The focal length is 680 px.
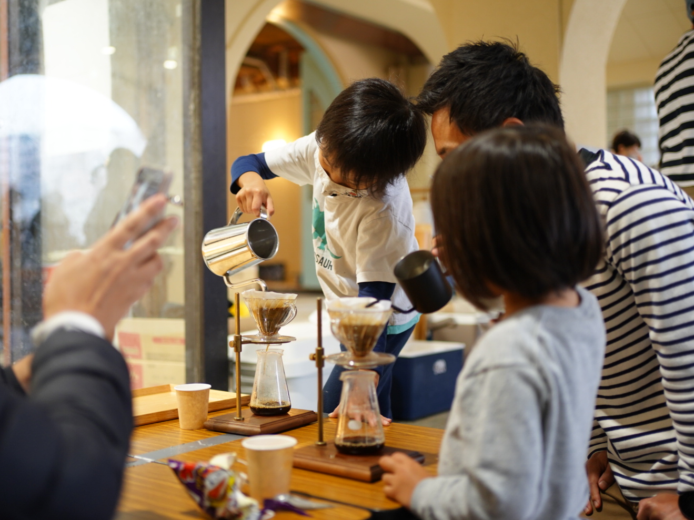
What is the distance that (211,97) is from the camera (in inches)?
114

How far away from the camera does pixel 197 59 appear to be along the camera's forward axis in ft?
9.39

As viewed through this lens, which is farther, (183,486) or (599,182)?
(599,182)

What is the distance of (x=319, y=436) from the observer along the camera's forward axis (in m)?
1.18

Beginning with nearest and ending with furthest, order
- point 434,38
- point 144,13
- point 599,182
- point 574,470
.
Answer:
1. point 574,470
2. point 599,182
3. point 144,13
4. point 434,38

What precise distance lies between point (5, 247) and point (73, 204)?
32 centimetres

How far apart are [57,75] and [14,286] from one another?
783 millimetres

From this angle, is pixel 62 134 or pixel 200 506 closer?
pixel 200 506

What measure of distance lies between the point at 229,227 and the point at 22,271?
51.6 inches

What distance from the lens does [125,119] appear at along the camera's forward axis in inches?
109

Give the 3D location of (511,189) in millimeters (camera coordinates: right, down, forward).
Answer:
(190, -81, 788)

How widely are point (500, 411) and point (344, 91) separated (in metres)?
1.08

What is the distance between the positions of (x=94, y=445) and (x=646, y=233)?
833 mm

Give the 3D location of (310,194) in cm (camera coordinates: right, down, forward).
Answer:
(-57, -102, 1064)

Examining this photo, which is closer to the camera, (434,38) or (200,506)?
(200,506)

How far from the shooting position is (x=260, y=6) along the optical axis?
5.25m

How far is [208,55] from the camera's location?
288 cm

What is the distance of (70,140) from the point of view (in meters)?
2.55

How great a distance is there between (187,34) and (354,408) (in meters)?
2.23

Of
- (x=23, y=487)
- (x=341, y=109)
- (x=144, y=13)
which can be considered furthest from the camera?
(x=144, y=13)

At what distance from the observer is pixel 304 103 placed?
34.4ft

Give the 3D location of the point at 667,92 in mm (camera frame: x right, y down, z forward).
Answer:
(1140, -595, 2430)

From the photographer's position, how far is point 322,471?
3.53 feet
